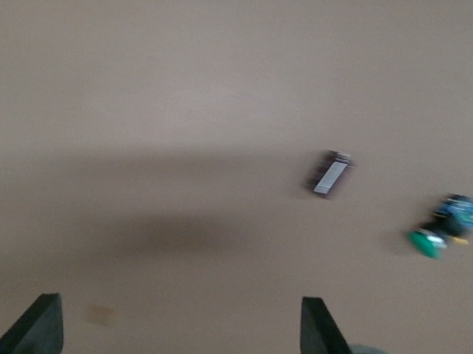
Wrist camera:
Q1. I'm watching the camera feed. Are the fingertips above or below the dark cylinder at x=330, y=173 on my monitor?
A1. Below.

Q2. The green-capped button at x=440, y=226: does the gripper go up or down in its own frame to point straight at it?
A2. Down.

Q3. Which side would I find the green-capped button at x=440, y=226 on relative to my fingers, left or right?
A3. Right.

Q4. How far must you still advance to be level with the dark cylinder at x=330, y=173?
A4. Approximately 29.8 centimeters.

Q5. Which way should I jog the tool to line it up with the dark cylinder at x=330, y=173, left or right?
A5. Right.

